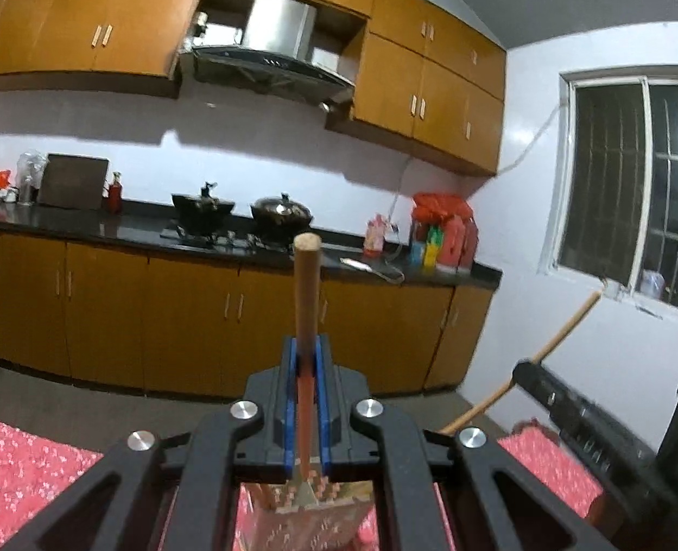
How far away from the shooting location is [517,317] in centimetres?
178.9

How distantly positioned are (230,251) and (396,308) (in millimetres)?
865

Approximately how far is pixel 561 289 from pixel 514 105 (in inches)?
49.43

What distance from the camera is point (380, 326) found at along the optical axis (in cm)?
167.4

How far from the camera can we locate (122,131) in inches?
55.94

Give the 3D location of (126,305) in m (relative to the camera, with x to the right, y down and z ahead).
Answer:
(-0.866, 0.131, 1.170)

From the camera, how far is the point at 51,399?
0.995 meters

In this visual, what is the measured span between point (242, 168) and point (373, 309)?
1.045 metres

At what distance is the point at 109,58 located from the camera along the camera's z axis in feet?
3.297

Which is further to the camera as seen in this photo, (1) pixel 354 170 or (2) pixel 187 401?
(1) pixel 354 170

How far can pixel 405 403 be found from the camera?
6.147 ft

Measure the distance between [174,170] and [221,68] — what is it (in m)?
0.623

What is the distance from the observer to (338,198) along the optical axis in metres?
2.015

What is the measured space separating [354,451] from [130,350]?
1.495m

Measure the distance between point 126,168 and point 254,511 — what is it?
1821 mm

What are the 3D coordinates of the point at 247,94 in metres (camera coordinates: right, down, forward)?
(-0.499, -1.027, 1.645)

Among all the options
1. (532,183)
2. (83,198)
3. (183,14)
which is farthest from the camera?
(532,183)

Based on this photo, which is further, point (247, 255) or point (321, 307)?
point (321, 307)

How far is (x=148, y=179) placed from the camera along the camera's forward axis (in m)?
1.553

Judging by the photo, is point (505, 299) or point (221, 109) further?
point (505, 299)

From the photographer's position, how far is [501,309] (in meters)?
1.909

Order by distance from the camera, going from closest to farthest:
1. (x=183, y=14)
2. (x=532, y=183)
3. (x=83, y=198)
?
(x=183, y=14) < (x=83, y=198) < (x=532, y=183)

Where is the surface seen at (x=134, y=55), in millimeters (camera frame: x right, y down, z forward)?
(-901, -999, 1052)
